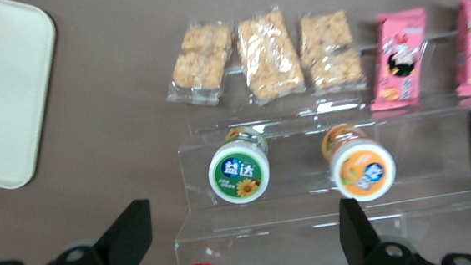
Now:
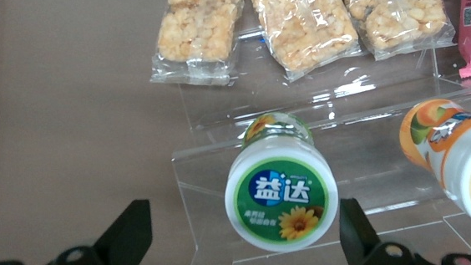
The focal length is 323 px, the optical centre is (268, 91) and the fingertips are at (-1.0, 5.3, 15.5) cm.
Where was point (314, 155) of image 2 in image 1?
[258, 152]
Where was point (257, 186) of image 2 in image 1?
[226, 166]
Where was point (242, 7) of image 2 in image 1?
[231, 52]
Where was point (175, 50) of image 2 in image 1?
[184, 80]
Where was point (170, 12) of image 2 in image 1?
[182, 54]
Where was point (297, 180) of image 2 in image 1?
[247, 164]
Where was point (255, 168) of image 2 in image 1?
[225, 156]
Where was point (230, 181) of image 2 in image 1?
[211, 163]
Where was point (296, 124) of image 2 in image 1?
[257, 135]
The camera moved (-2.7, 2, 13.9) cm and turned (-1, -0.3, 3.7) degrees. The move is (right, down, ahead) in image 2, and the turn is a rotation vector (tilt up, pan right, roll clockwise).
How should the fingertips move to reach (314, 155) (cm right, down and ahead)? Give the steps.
Match in image 1: (258, 152)
Lens distortion: small
Corrected for the turn = (258, 152) rotated by (1, 0.3, -3.7) degrees = (263, 147)
Shift in x = 263 - 314 = -51 px
Pixels from centre = 263 - 268 = -5 px
Depth = (focal length · move right - pixels from centre · move ahead) / shift = (323 · (-2.7) - (-5) · 13.9) / (-51) = (-872.1 - (-69.5)) / (-51) = -802.6 / (-51) = 15.7 cm
Right of the camera = (x - centre x) · depth / focal length = (314 - 268) · 15.7 / 323 = 2.2 cm
Down from the camera = (y - centre y) · depth / focal length = (155 - 91) · 15.7 / 323 = 3.1 cm
From the fingertips = (right, down, depth) - fingertips = (2.2, 3.1, 15.7) - (-1.0, 5.3, 15.5) = (3.2, -2.2, 0.2) cm
Between the fingers? no
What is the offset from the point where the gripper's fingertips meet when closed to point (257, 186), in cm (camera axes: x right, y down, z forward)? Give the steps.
Match in image 1: (226, 166)
Lens distortion: small
Corrected for the turn = (226, 166) rotated by (1, 0.3, -3.7) degrees = (233, 163)
Shift in x = 233 - 257 = -24 px
Pixels from centre = 233 - 268 = -35 px
Depth = (focal length · move right - pixels from centre · move ahead) / shift = (323 · (-2.7) - (-35) · 13.9) / (-24) = (-872.1 - (-486.5)) / (-24) = -385.6 / (-24) = 16.1 cm
Right of the camera = (x - centre x) · depth / focal length = (257 - 268) · 16.1 / 323 = -0.5 cm
Down from the camera = (y - centre y) · depth / focal length = (186 - 91) · 16.1 / 323 = 4.7 cm
From the fingertips = (right, down, depth) - fingertips = (-0.5, 4.7, 16.1) - (-1.0, 5.3, 15.5) = (0.5, -0.6, 0.6) cm
Between the fingers? maybe
